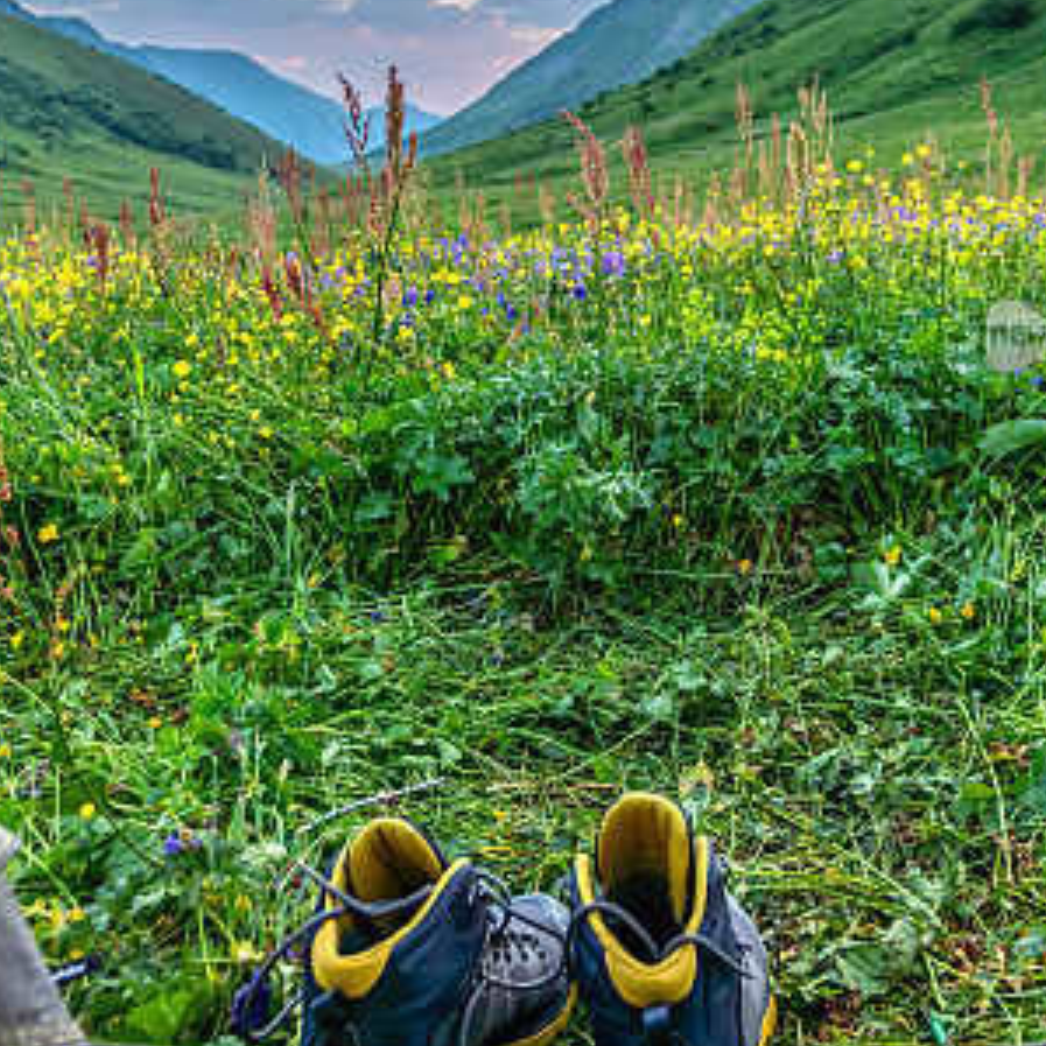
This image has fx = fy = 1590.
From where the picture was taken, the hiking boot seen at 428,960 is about 0.98 meters away.
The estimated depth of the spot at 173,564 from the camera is 1.28 meters.
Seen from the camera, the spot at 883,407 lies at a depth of 1.30 meters.
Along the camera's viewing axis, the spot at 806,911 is 1.07 meters out.
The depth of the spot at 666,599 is 1.25 meters.
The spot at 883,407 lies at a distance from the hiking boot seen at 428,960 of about 0.57 meters.
